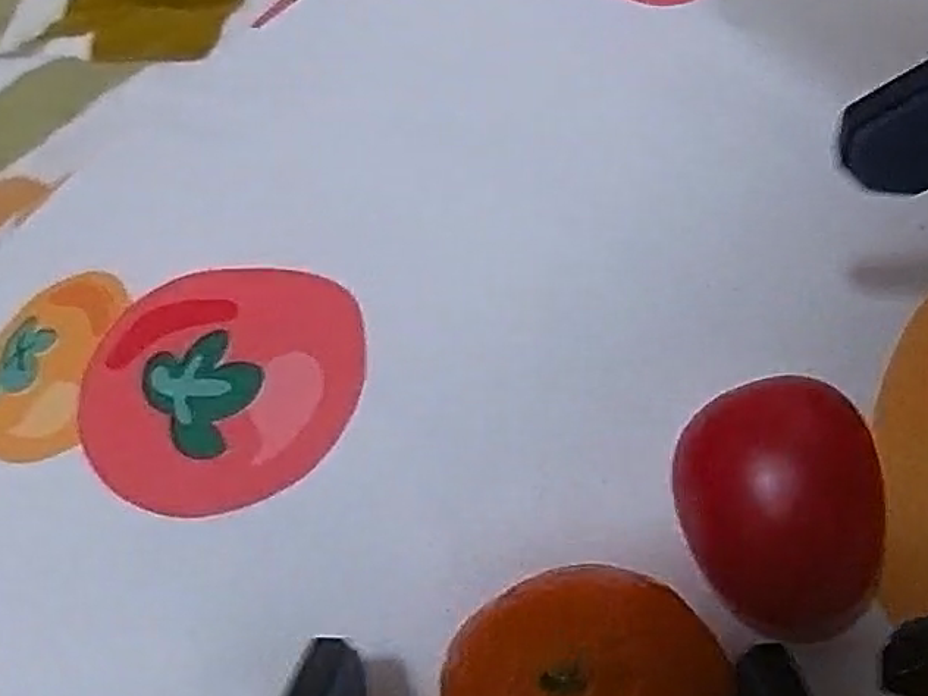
- What gripper opening do I need for the small red fruit at pixel x=773, y=472?
- ~0.028 m
- Estimate how far the small orange fruit at pixel x=585, y=684 lies from the small red fruit at pixel x=773, y=472 in the physical scene.
- ~0.039 m
